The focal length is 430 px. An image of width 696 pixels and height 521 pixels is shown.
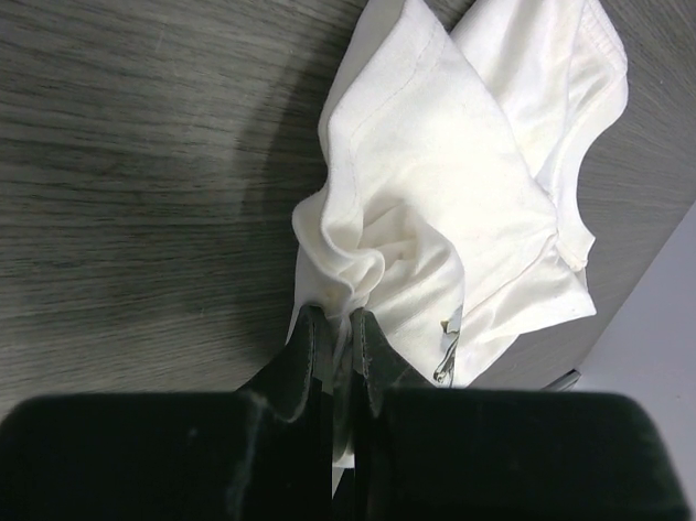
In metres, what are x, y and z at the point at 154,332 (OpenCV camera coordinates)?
(-0.061, 0.023, 0.137)

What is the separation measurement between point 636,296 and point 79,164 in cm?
81.2

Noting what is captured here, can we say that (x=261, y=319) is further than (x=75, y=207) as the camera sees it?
Yes

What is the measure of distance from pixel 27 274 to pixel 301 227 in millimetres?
71

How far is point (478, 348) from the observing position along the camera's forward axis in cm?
26.2

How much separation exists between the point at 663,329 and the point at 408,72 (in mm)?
753

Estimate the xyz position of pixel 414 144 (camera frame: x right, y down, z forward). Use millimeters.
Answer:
(23, -40, 151)

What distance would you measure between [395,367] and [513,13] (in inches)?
5.69

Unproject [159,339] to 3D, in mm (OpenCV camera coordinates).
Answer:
(-61, 26, 140)

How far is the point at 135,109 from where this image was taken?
0.100 metres

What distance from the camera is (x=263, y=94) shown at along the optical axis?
118mm

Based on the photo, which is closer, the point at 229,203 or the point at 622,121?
the point at 229,203

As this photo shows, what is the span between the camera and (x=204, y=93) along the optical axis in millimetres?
108

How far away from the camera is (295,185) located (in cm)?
14.1

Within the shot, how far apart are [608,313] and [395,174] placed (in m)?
0.620

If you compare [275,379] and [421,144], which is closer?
[275,379]

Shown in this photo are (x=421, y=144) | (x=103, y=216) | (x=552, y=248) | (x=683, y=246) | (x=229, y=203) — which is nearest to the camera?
(x=103, y=216)

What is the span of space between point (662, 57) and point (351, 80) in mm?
257

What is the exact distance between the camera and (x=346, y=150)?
13.1 centimetres

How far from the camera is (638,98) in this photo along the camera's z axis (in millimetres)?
281

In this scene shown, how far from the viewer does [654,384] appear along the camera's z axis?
701 mm

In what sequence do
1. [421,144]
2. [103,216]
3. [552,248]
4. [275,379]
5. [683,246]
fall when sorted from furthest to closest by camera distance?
[683,246] → [552,248] → [421,144] → [103,216] → [275,379]

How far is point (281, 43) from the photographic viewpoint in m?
0.113
